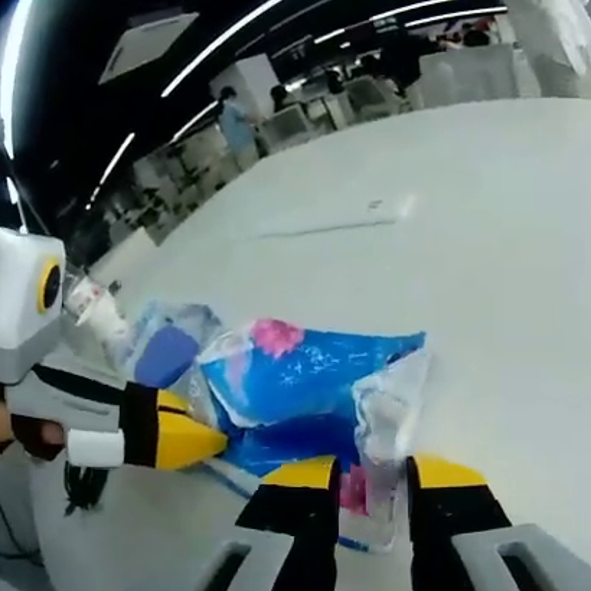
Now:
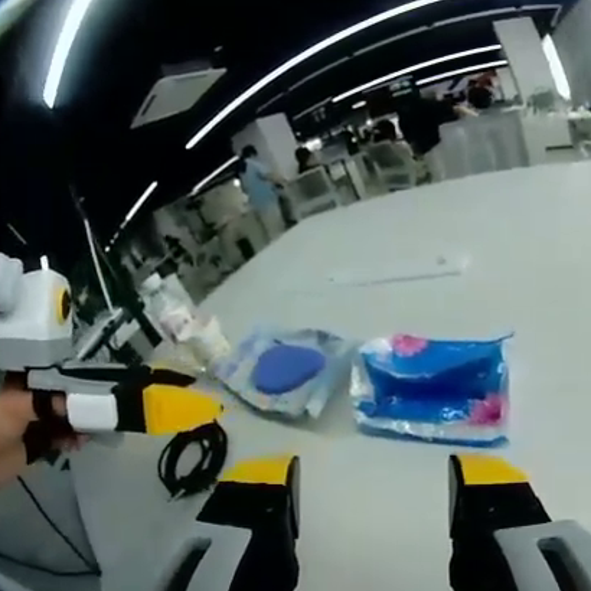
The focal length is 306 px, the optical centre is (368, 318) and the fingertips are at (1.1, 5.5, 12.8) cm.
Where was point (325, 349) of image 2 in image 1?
[202, 335]
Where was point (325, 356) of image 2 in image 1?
[199, 346]
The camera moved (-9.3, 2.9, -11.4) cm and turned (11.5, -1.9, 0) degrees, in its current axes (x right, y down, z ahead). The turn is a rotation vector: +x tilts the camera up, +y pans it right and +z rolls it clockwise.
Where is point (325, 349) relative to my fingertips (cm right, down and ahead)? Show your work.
Match in image 1: (202, 335)
Lens distortion: too large to triangulate
Estimated depth ≈ 35.9 cm
Right of the camera ≈ -5.2 cm
Down from the camera ≈ 3.7 cm
From the fingertips = (right, down, depth) - fingertips = (-5.2, 3.7, 35.9) - (1.1, 5.5, 12.8) = (-6.3, -1.8, 23.1) cm
Is that point where the fingertips would close? no
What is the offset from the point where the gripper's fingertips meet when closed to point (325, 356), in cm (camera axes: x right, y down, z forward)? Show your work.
Match in image 1: (199, 346)
Lens distortion: too large to triangulate
Estimated depth ≈ 34.5 cm
Right of the camera ≈ -5.0 cm
Down from the camera ≈ 4.3 cm
From the fingertips = (right, down, depth) - fingertips = (-5.0, 4.3, 34.5) - (1.1, 5.5, 12.8) = (-6.1, -1.2, 21.7) cm
Is that point where the fingertips would close? no
